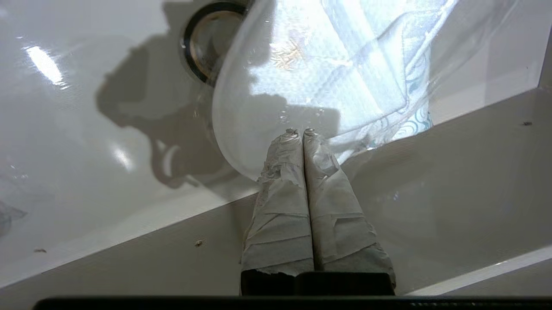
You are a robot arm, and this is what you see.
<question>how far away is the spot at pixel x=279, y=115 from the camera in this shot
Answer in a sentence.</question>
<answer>The distance from the camera to the spot at pixel x=279, y=115 is 18.8 cm.</answer>
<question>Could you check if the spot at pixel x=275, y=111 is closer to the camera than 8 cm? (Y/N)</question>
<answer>N</answer>
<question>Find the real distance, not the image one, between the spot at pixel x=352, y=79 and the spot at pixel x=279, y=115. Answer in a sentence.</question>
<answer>The actual distance between the spot at pixel x=352, y=79 and the spot at pixel x=279, y=115 is close to 5.2 cm.</answer>
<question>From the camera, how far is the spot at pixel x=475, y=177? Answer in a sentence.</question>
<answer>The depth of the spot at pixel x=475, y=177 is 23.0 cm.</answer>
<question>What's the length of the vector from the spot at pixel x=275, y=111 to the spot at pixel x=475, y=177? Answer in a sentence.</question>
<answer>The 3D distance between the spot at pixel x=275, y=111 and the spot at pixel x=475, y=177 comes to 17.9 cm.</answer>
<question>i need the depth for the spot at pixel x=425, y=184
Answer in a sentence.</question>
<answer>The spot at pixel x=425, y=184 has a depth from the camera of 24.3 cm.</answer>
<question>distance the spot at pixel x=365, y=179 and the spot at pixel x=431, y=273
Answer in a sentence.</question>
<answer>A string stretched from the spot at pixel x=365, y=179 to the spot at pixel x=431, y=273 would measure 10.1 cm.</answer>
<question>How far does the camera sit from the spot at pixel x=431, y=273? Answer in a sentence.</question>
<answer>The range from the camera to the spot at pixel x=431, y=273 is 19.0 cm.</answer>
